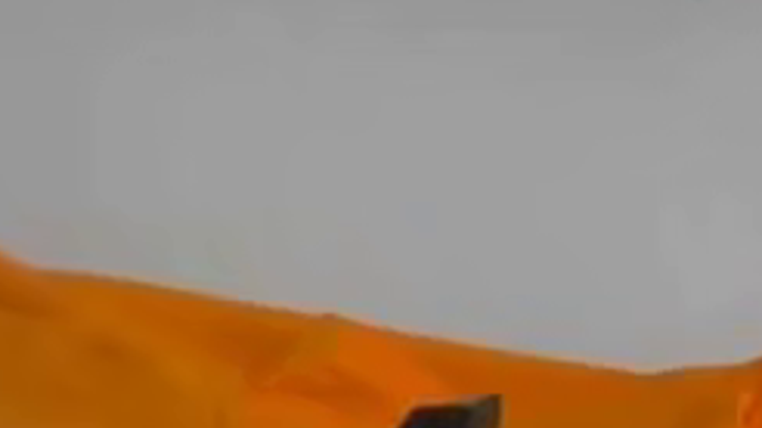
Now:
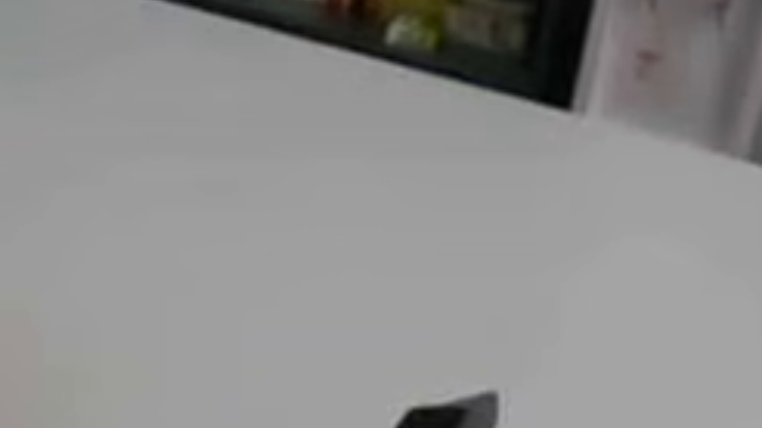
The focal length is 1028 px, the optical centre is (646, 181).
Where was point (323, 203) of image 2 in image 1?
[493, 76]
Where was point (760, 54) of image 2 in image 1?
out of view
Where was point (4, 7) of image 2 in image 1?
out of view
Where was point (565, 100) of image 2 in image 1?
out of view
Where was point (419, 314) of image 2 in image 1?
[588, 181]
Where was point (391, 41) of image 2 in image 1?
out of view
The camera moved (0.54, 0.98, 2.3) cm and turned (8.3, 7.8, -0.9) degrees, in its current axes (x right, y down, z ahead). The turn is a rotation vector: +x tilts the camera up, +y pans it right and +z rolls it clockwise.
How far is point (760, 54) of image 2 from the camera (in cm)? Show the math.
Match in image 1: out of view, so can't triangulate
Estimated depth ≈ 158.7 cm
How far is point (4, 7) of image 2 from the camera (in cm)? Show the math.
Match in image 1: out of view, so can't triangulate
Estimated depth ≈ 62.6 cm
